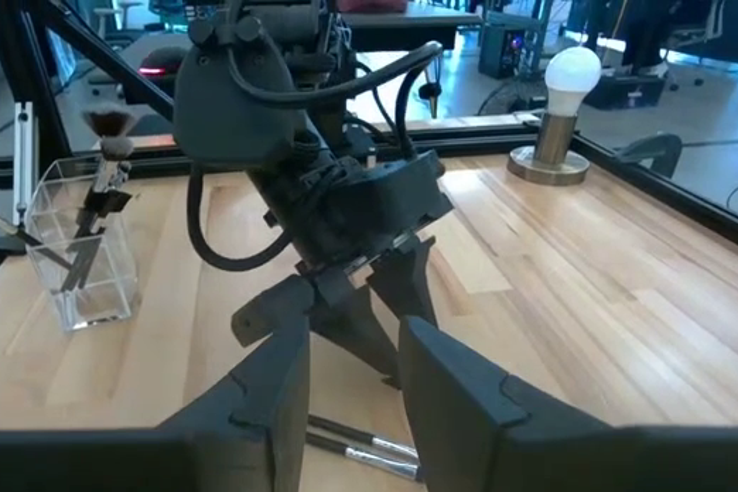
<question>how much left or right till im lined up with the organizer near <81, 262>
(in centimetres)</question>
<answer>19.3 to the left</answer>
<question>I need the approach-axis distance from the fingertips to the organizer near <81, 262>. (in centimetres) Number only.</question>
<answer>23.8</answer>
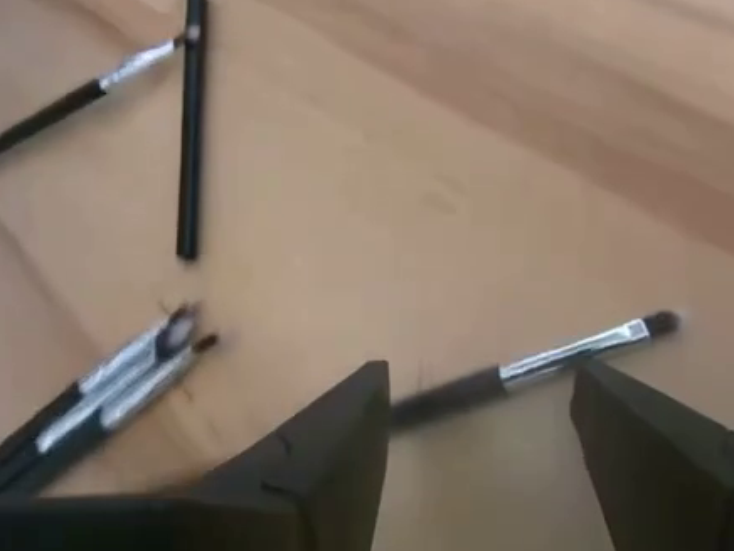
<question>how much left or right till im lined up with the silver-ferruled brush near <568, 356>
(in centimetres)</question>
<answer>1.6 to the right</answer>
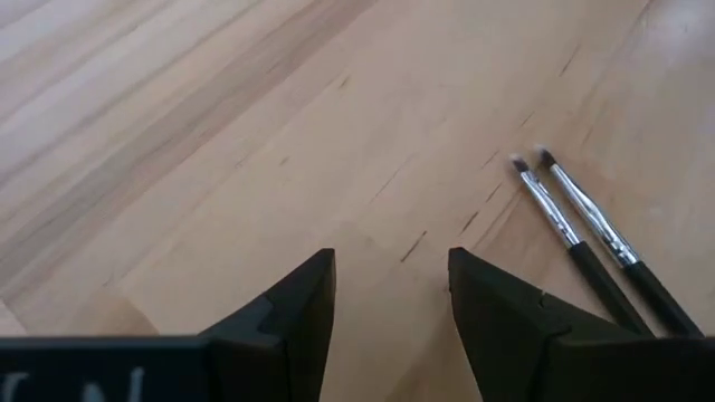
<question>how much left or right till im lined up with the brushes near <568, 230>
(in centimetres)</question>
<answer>6.0 to the right</answer>
